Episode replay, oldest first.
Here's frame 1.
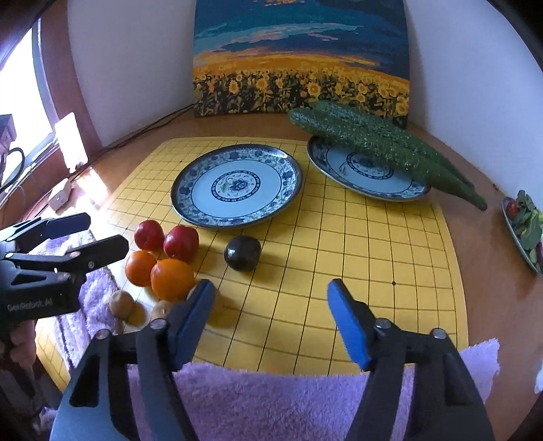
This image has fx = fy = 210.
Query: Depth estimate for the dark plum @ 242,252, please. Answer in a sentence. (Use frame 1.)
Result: The depth of the dark plum @ 242,252 is 15.2 cm.
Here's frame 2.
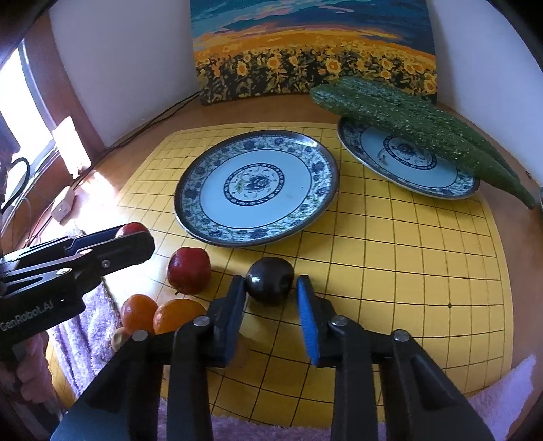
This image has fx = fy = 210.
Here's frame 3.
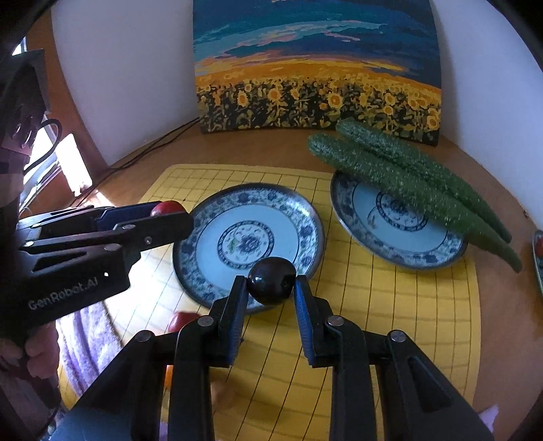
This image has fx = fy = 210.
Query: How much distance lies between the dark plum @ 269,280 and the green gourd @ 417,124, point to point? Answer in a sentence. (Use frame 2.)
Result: The vector from the dark plum @ 269,280 to the green gourd @ 417,124 has a length of 19.3 cm.
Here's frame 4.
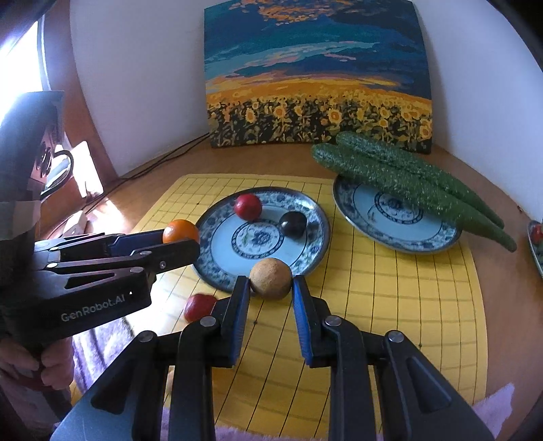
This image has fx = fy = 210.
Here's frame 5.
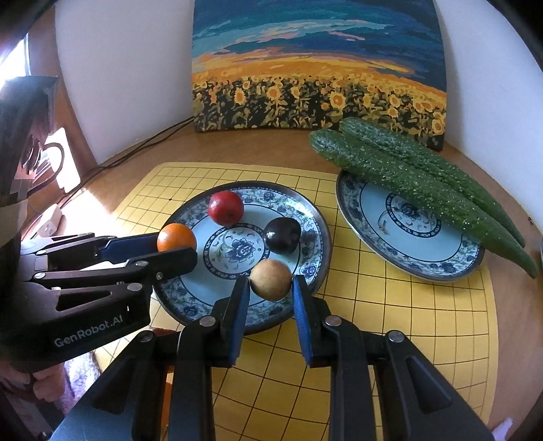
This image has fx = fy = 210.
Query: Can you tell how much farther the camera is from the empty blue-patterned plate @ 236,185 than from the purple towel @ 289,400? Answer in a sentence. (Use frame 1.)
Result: The extra depth of the empty blue-patterned plate @ 236,185 over the purple towel @ 289,400 is 14.2 cm.
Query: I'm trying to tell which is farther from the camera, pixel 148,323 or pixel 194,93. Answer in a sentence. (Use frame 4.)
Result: Seen from the camera, of pixel 148,323 and pixel 194,93 the further one is pixel 194,93.
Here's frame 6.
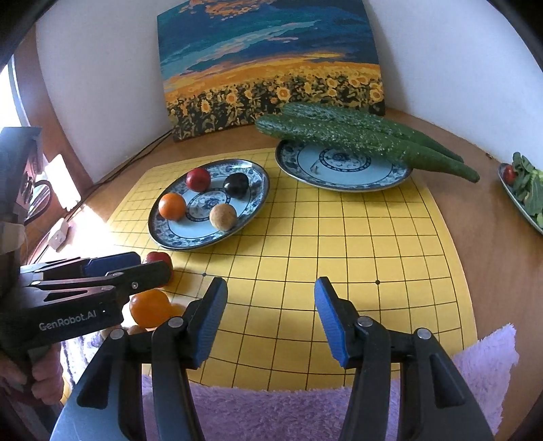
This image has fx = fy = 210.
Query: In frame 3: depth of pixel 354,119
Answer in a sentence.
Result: The distance from the camera to pixel 354,119 comes out to 31.8 cm.
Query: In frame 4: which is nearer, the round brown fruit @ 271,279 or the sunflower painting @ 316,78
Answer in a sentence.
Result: Of the sunflower painting @ 316,78 and the round brown fruit @ 271,279, the one nearer the lens is the round brown fruit.
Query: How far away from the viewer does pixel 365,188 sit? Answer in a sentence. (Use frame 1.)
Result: Pixel 365,188 appears at a camera distance of 21.9 cm.
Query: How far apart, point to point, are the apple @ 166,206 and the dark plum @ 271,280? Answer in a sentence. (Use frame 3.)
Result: The Euclidean distance from the apple @ 166,206 to the dark plum @ 271,280 measures 8.6 cm.
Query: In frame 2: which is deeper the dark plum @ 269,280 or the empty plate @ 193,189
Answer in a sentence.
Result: Of the two, the dark plum @ 269,280 and the empty plate @ 193,189, the farther is the empty plate.
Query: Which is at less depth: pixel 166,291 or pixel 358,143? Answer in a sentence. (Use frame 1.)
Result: Of pixel 166,291 and pixel 358,143, the shallower in depth is pixel 166,291.
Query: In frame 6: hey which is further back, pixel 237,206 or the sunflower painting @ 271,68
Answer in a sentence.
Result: Between pixel 237,206 and the sunflower painting @ 271,68, the more distant from the lens is the sunflower painting @ 271,68.
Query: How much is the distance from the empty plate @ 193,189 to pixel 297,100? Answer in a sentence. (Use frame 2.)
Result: Between the empty plate @ 193,189 and pixel 297,100, the distance is 25.1 cm.
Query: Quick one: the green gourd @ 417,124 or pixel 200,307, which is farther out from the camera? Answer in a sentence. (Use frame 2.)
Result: Between the green gourd @ 417,124 and pixel 200,307, the one that lies farther from the camera is the green gourd @ 417,124.
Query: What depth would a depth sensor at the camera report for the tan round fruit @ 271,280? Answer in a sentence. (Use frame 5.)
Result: The scene depth at the tan round fruit @ 271,280 is 11.1 cm.
